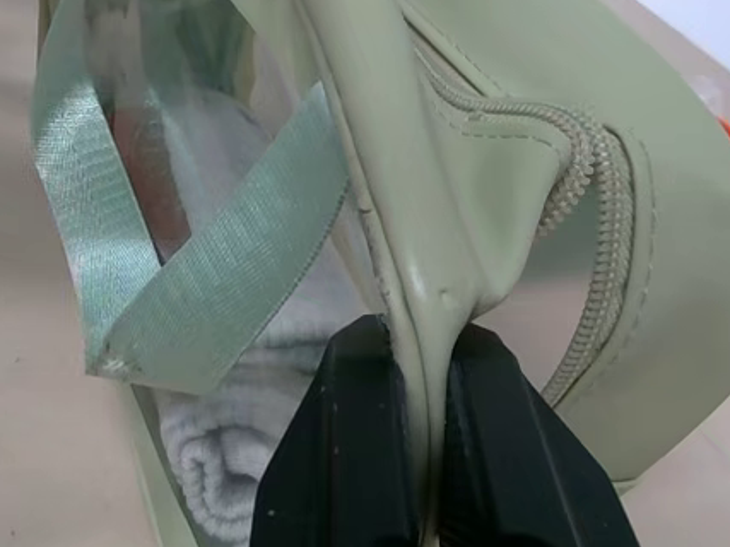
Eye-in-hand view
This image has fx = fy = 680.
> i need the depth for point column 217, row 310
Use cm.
11.4 cm.
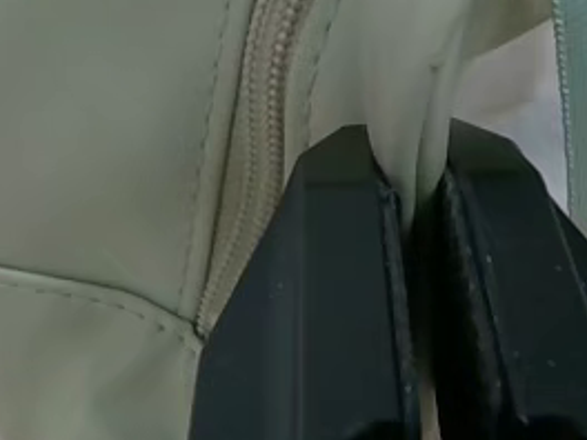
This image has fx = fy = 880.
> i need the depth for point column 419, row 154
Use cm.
8.4 cm.
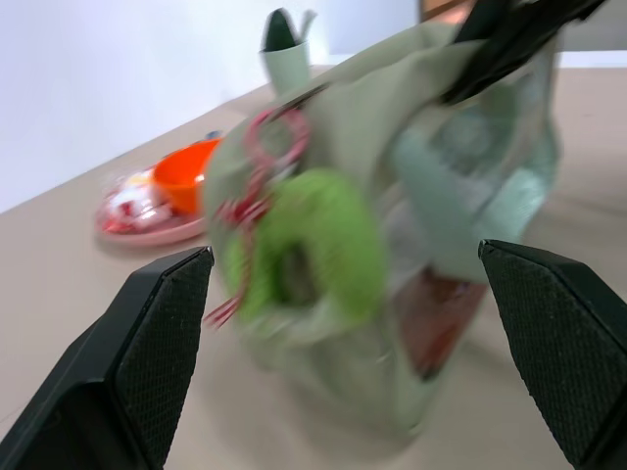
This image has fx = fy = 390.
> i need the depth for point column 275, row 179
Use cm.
13.9 cm.
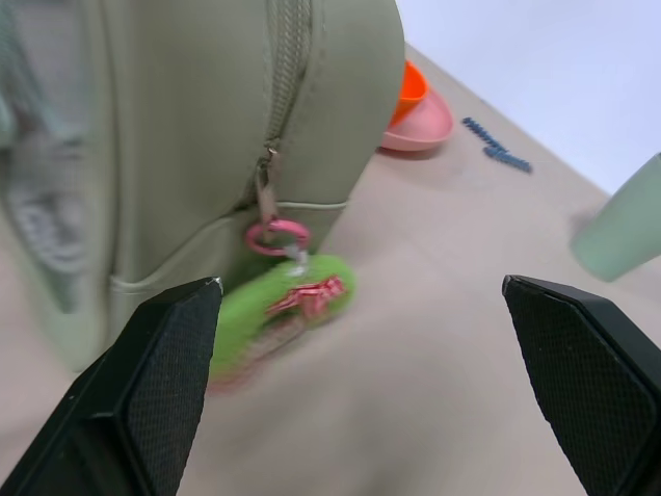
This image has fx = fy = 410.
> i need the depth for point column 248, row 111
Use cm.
12.4 cm.
